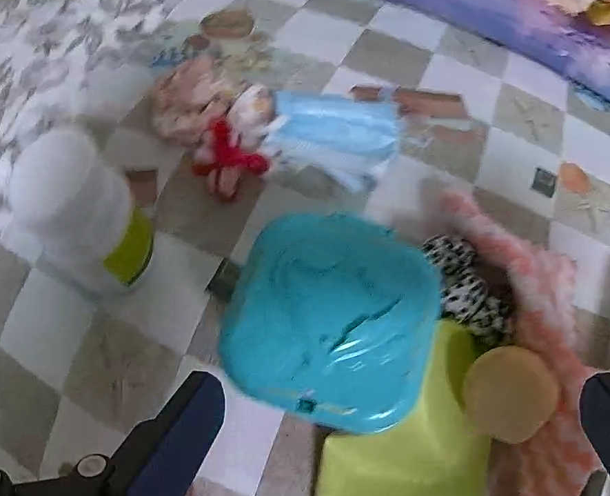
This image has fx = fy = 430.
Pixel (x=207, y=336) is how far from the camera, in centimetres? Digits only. 24.5
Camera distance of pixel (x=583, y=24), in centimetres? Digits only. 29.4
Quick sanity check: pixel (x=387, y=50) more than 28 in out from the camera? No
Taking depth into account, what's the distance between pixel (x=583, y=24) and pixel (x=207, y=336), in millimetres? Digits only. 412
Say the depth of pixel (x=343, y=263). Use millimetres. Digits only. 169
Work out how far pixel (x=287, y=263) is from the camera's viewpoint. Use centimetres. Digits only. 16.9
